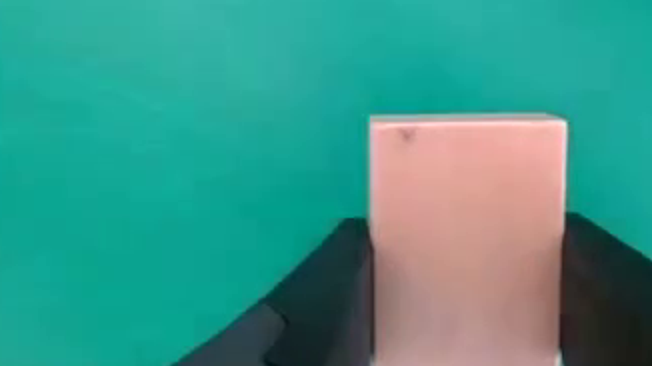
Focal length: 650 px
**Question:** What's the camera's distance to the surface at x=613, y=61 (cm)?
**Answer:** 17.2 centimetres

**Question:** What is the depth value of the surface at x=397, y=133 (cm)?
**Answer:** 9.9 centimetres

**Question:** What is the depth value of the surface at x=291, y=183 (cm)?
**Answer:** 18.6 centimetres

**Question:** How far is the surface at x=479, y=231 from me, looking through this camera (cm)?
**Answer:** 10.0 centimetres

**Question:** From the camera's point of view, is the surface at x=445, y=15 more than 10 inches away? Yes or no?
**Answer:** No

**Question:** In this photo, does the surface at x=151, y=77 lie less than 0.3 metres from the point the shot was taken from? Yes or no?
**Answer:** Yes

